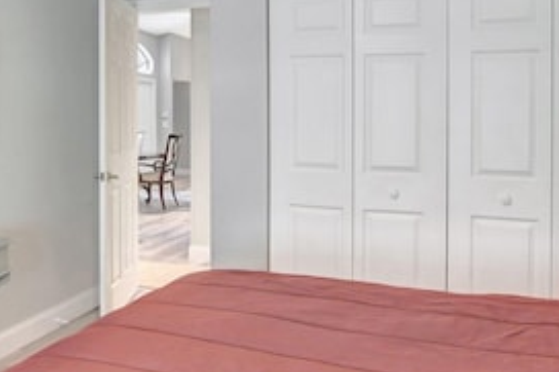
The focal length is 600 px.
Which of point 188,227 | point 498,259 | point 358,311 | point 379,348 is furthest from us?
point 188,227

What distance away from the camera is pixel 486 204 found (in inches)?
125

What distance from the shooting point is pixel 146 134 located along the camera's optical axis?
9.90 metres

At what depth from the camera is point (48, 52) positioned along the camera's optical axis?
3517 mm

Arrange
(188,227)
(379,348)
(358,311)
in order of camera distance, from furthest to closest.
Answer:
(188,227)
(358,311)
(379,348)

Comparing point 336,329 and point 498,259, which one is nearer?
point 336,329

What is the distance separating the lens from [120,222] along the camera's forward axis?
3.84 meters

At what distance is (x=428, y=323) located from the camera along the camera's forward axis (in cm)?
177

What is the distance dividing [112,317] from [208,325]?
302 millimetres

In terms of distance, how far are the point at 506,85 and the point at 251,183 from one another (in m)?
1.43

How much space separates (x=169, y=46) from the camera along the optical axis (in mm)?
10345

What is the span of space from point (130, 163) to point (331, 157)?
1.55 m

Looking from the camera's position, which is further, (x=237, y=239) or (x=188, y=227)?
(x=188, y=227)

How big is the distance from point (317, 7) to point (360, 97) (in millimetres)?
559

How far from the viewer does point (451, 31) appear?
312 centimetres

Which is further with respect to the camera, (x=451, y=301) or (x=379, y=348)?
(x=451, y=301)

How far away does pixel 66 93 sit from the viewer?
3.73 meters

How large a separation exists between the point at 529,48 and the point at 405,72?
1.95ft

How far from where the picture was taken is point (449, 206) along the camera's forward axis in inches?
126

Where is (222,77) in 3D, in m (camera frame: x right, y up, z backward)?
(-0.33, 0.64, -3.39)

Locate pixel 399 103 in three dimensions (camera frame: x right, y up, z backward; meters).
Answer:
(0.62, 0.45, -3.22)

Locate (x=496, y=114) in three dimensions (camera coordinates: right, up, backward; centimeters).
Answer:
(108, 38, -311)

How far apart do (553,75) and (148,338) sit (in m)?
2.40
